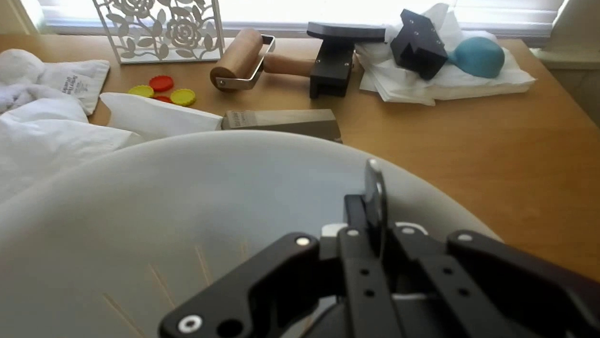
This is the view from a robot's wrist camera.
The distance between the lens and the spoon at x=377, y=203 is 139 mm.
The distance separating the surface at x=157, y=294 and the spoon at x=377, y=203 is roughly 129 mm.
The range offset of the surface at x=157, y=294 beyond the surface at x=585, y=321 is 100 mm.
Comparing the surface at x=359, y=316 with the surface at x=26, y=327, the nearer to the camera is the surface at x=359, y=316.
Seen from the camera, of the surface at x=110, y=67 and the surface at x=50, y=328 the further one is the surface at x=110, y=67.
The surface at x=178, y=201 lies at roughly 188 mm from the camera.
